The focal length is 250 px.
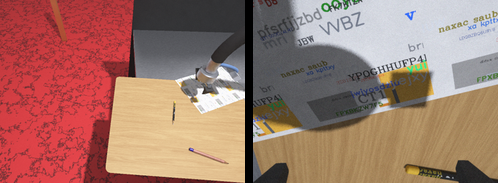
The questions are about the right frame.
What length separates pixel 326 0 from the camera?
0.129 metres

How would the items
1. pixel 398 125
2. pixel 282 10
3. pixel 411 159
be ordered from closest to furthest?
pixel 282 10 < pixel 398 125 < pixel 411 159

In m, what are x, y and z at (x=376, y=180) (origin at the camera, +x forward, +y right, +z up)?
(0.247, 0.001, -0.089)

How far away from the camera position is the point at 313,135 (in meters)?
0.200

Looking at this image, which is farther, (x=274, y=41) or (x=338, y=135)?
(x=338, y=135)

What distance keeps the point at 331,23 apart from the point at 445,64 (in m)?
0.075

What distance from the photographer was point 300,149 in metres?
0.212

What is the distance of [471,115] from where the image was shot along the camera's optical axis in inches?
7.42

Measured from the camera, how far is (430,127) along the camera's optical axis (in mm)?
197

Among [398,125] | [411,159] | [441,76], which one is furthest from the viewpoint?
[411,159]

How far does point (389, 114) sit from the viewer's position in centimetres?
18.6

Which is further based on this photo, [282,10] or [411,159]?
[411,159]

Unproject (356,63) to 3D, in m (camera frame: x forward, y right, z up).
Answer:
(0.155, -0.012, 0.017)

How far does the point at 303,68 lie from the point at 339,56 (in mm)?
26

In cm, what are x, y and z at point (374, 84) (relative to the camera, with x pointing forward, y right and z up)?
(16.7, -0.1, 0.4)

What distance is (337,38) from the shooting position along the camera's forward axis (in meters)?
0.144

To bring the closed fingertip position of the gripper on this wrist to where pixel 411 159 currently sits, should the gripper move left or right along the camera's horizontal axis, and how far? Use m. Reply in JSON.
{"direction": "right", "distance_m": 0.034}

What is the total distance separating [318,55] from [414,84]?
0.065m

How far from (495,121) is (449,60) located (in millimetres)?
74

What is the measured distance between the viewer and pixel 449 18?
0.137 metres

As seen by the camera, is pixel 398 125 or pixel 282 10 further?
pixel 398 125

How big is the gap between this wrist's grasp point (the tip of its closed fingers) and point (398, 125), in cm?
8.1

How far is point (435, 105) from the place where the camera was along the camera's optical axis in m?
0.181

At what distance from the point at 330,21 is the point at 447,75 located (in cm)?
8.2

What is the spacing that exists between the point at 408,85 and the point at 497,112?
75 millimetres

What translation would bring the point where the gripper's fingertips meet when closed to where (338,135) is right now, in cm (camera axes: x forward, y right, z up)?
(8.5, -2.8, -0.1)
